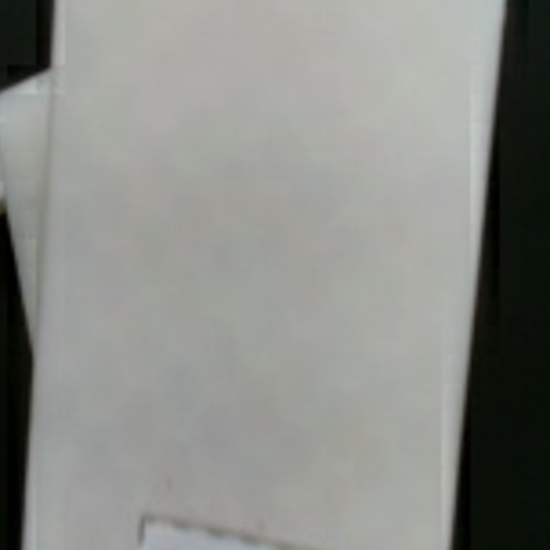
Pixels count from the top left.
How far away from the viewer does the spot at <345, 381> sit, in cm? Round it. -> It's 8 cm away.
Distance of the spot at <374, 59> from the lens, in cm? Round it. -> Estimated at 8 cm.
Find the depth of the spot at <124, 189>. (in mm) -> Roughly 75 mm.
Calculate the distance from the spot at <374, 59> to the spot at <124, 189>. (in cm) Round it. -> They're about 3 cm apart.
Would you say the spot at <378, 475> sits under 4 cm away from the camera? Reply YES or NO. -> NO.
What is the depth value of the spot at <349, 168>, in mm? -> 79 mm from the camera.
